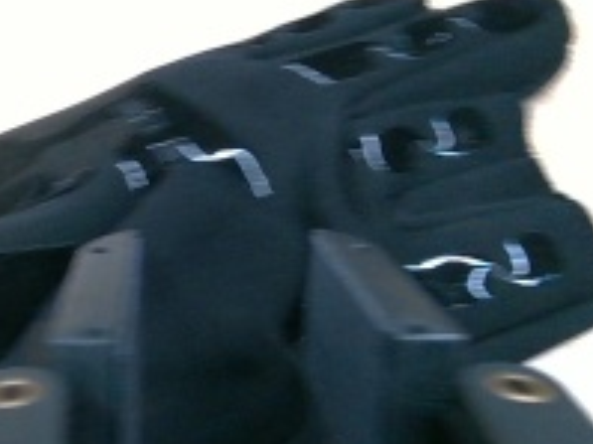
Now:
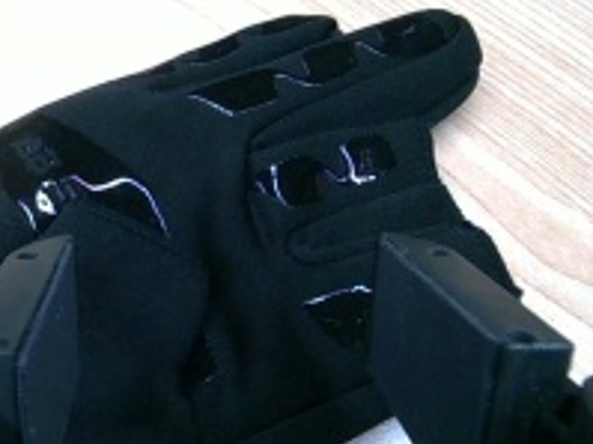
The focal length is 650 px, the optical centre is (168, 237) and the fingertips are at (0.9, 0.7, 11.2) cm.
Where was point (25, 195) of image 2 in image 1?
[132, 155]
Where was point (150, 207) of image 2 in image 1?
[252, 170]
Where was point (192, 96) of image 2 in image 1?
[291, 65]
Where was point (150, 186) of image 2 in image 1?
[253, 150]
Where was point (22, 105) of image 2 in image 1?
[124, 69]
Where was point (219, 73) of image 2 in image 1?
[318, 43]
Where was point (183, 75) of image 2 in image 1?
[282, 45]
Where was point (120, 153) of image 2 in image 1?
[224, 117]
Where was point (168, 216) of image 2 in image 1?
[271, 178]
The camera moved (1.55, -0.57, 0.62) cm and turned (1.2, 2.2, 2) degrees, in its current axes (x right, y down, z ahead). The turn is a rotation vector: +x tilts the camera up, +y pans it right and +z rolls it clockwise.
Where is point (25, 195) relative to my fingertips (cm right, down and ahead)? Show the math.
Match in image 1: (132, 155)
Lens distortion: small
With the camera's turn undone = (132, 155) rotated by (-1.2, -2.2, -2) degrees = (104, 170)
Shift in x = 104 - 25 = 79 px
Pixels from centre = 104 - 168 = -64 px
Depth = (focal length * move right - pixels from centre * move ahead) / shift = (650 * 1.55 - (-64) * 0.62) / 79 = (1007.5 - (-39.68)) / 79 = 1047.18 / 79 = 13.3 cm
Right of the camera = (x - centre x) * depth / focal length = (25 - 168) * 13.3 / 650 = -2.9 cm
Down from the camera = (y - centre y) * depth / focal length = (195 - 237) * 13.3 / 650 = -0.9 cm
From the fingertips = (right, down, depth) - fingertips = (-2.9, -0.9, 13.3) - (0.9, 0.7, 11.2) = (-3.8, -1.6, 2.1) cm
Between the fingers? no
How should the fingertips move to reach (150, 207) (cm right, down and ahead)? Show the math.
Match in image 1: (252, 170)
Lens distortion: small
With the camera's turn undone = (252, 170) rotated by (-1.2, -2.2, -2) degrees = (224, 182)
Shift in x = 224 - 150 = 74 px
Pixels from centre = 224 - 168 = 56 px
Depth = (focal length * move right - pixels from centre * move ahead) / shift = (650 * 1.55 - 56 * 0.62) / 74 = (1007.5 - 34.72) / 74 = 972.78 / 74 = 13.1 cm
Right of the camera = (x - centre x) * depth / focal length = (150 - 168) * 13.1 / 650 = -0.4 cm
Down from the camera = (y - centre y) * depth / focal length = (207 - 237) * 13.1 / 650 = -0.6 cm
From the fingertips = (right, down, depth) - fingertips = (-0.4, -0.6, 13.1) - (0.9, 0.7, 11.2) = (-1.3, -1.3, 1.9) cm
Between the fingers? no
